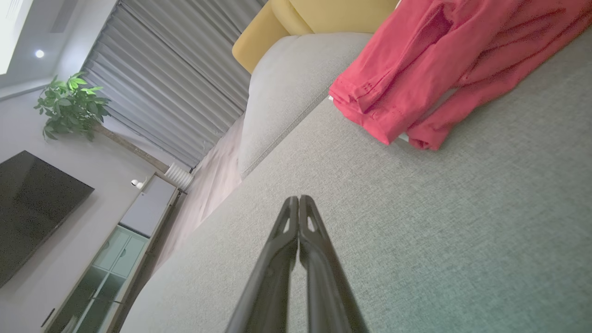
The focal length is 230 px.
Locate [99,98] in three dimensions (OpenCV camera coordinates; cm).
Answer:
(-247.7, -108.5, 276.9)

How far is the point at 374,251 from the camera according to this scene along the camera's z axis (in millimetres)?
168

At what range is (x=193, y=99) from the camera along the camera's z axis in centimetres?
355.7

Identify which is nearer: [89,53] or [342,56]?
[342,56]

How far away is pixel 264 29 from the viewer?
2.40 metres

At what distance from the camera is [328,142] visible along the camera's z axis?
0.29m

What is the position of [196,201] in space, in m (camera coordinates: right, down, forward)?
(-1.090, 0.179, 2.478)

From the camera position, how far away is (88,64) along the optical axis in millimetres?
3124

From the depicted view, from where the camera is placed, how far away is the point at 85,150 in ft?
9.06

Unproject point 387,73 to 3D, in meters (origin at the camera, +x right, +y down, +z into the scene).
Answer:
(0.071, -0.087, 0.175)

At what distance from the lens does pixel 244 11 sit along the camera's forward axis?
119.43 inches

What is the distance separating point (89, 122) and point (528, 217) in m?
3.97

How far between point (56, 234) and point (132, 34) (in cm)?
272.0

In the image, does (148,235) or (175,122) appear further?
(175,122)

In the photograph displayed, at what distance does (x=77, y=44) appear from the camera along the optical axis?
293.4 cm

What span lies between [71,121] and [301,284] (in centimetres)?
377.0

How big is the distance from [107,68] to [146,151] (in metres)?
1.30

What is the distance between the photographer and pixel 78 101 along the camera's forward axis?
8.585ft

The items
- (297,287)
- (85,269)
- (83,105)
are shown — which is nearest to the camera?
(297,287)

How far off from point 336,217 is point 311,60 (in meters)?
0.65

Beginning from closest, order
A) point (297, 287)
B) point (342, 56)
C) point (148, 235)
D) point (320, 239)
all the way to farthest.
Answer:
point (320, 239) → point (297, 287) → point (342, 56) → point (148, 235)

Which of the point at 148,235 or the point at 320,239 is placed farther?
the point at 148,235

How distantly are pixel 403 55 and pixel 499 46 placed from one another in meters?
0.07
